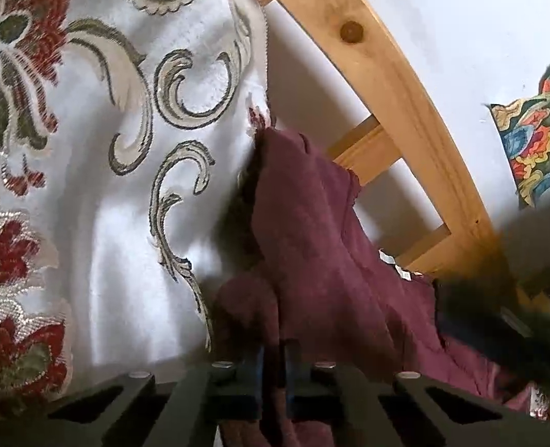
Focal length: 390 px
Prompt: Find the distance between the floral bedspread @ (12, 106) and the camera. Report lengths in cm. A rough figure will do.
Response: The range from the camera to the floral bedspread @ (12, 106) is 8 cm.

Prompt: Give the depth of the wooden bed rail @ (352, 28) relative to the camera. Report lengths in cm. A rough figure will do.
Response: From the viewpoint of this photo, the wooden bed rail @ (352, 28) is 27 cm away.

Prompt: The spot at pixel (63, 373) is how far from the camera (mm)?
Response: Measured from the camera, the spot at pixel (63, 373) is 88 mm away.

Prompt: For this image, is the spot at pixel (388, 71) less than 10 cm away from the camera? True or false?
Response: false

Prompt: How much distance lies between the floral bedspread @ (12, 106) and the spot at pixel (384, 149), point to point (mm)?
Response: The floral bedspread @ (12, 106) and the spot at pixel (384, 149) are 314 mm apart.

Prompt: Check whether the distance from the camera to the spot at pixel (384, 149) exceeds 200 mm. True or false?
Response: true

